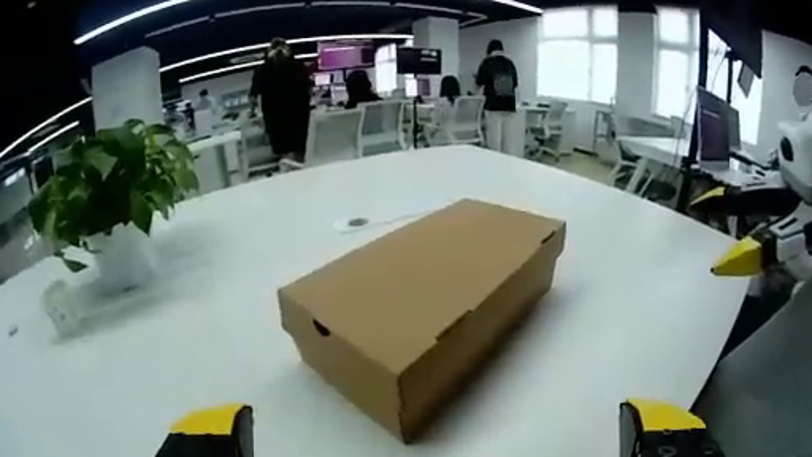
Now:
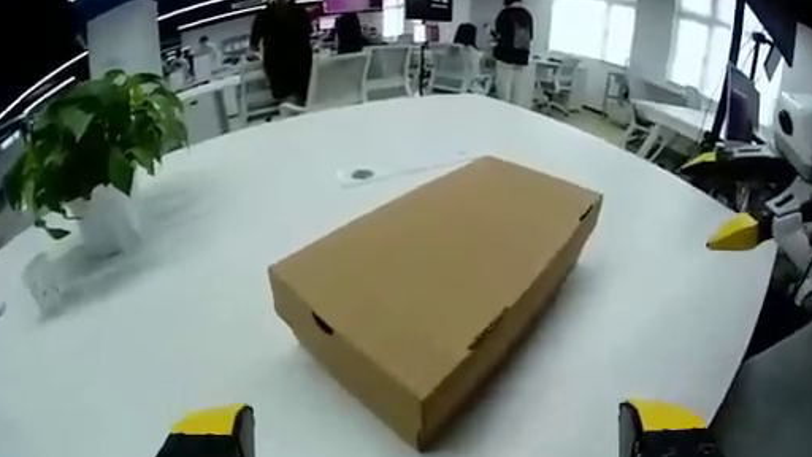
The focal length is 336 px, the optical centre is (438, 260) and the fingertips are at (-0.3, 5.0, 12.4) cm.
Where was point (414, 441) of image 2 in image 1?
[400, 433]
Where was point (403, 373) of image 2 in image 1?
[384, 359]
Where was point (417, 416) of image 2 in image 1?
[396, 395]
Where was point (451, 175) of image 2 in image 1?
[432, 215]
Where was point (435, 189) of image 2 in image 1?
[418, 226]
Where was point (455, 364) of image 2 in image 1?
[426, 349]
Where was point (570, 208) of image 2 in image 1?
[534, 234]
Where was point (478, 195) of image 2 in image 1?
[455, 230]
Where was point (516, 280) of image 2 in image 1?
[481, 289]
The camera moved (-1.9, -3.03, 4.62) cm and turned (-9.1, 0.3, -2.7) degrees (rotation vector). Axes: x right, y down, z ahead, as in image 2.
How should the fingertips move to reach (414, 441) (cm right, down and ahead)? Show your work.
In image 1: (400, 433)
Lens distortion: large, but it has little effect on this depth
Corrected for the turn = (400, 433) rotated by (9.1, -0.3, 2.7) degrees = (394, 368)
Disparity in y = 368 - 441 = -73 px
Pixels from centre = 368 - 260 = 108 px
Depth = (focal length * move down - pixels from centre * move ahead) / disparity = (336 * (-3.03) - 108 * 4.62) / (-73) = (-1018.08 - 498.96) / (-73) = -1517.04 / (-73) = 20.8 cm
Right of the camera ≈ -1.6 cm
Down from the camera ≈ 12.6 cm
Offset = (right, down, depth) - fingertips = (-1.6, 12.6, 20.8) - (-0.3, 5.0, 12.4) = (-1.3, 7.6, 8.4) cm
If I closed now, would that point be between the fingertips? no
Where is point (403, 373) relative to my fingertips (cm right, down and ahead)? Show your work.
In image 1: (384, 359)
Lens distortion: small
Corrected for the turn = (384, 359) rotated by (9.1, -0.3, 2.7) degrees = (381, 301)
Disparity in y = 301 - 373 = -72 px
Pixels from centre = 301 - 260 = 41 px
Depth = (focal length * move down - pixels from centre * move ahead) / disparity = (336 * (-3.03) - 41 * 4.62) / (-72) = (-1018.08 - 189.42) / (-72) = -1207.5 / (-72) = 16.8 cm
Right of the camera ≈ -1.8 cm
Down from the camera ≈ 5.9 cm
Offset = (right, down, depth) - fingertips = (-1.8, 5.9, 16.8) - (-0.3, 5.0, 12.4) = (-1.5, 0.9, 4.4) cm
If I closed now, would that point be between the fingertips? no
